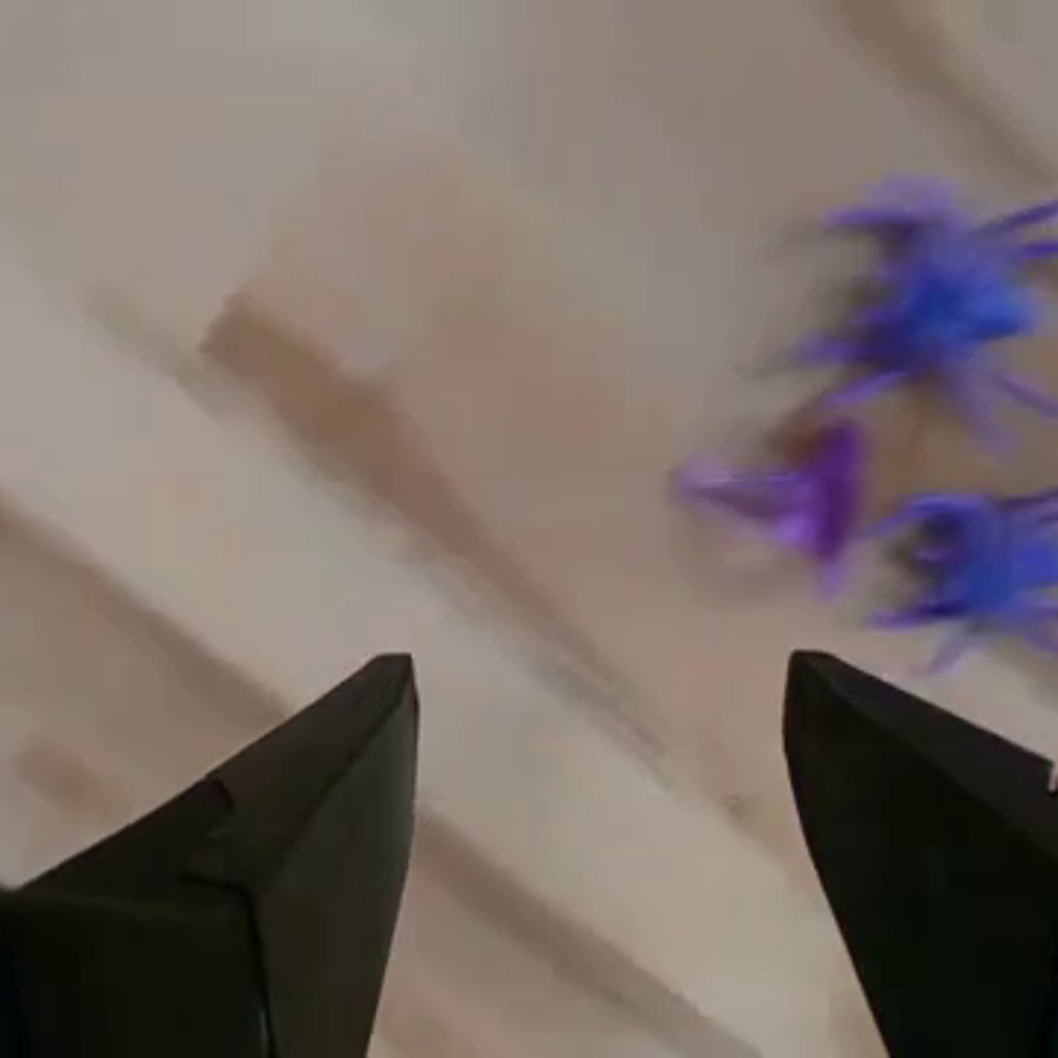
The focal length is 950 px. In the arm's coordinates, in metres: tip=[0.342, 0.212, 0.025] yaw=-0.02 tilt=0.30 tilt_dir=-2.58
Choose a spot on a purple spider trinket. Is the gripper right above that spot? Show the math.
Purple spider trinket: pixel (991, 556)
Spot straight below the gripper: (650, 563)
Offset right in the image ≈ 0.044 m
Offset up in the image ≈ 0.006 m
Image right, in the arm's axes = (cos(yaw), sin(yaw)) = (cos(-0.02), sin(-0.02)) = (1.000, -0.020)
Image up, in the arm's axes = (-sin(yaw), cos(yaw)) = (0.020, 1.000)
Move = offset right × image right + offset up × image up = 0.044 × (1.000, -0.020) + 0.006 × (0.020, 1.000) = (0.044, 0.005) m
Target = tip + move = (0.342, 0.212) + (0.044, 0.005) = (0.386, 0.217) m
Length of the move = √(0.044² + 0.005²) = 0.044 m
Lined up (within 0.02 m)? 0.044 ≥ 0.02, so no
